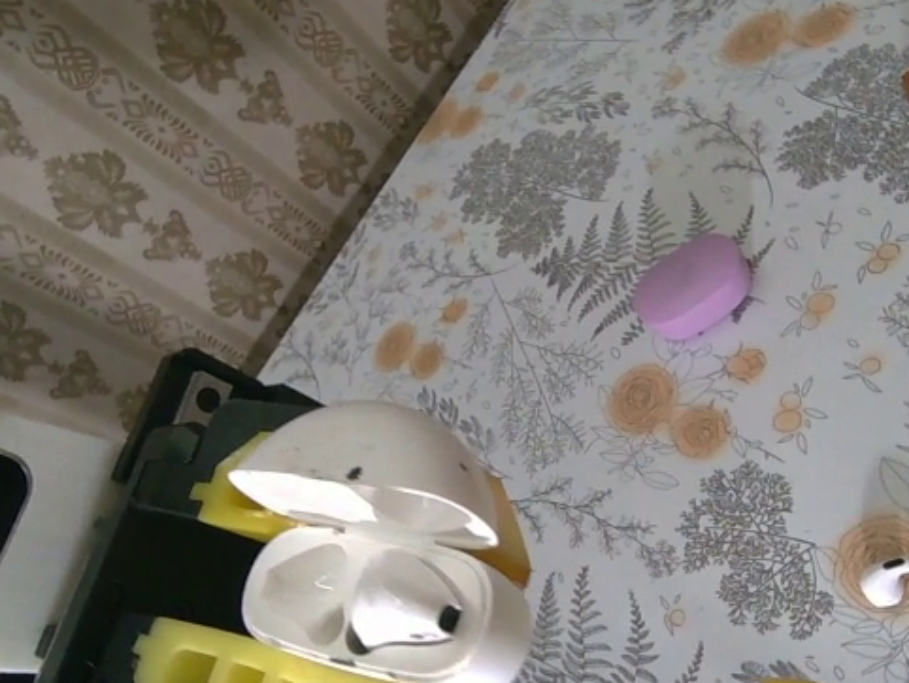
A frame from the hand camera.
Out of the case lid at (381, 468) and the small pink pebble case at (700, 283), which is larger in reality?
The small pink pebble case.

Which direction, right or left, gets the small pink pebble case at (700, 283) over to the case lid?
Left.

The white earbud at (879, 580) stays where it is. Does the small pink pebble case at (700, 283) need to move up or down in the image to get there?
Down.

Which direction on screen, down or up, brings the small pink pebble case at (700, 283) to the case lid?
Down.

With respect to the small pink pebble case at (700, 283), is the white earbud on the right or the left as seen in the photo?
Right.

If a person carried the case lid to the white earbud, would they be moving it farther from the camera or closer to the camera?
Farther.

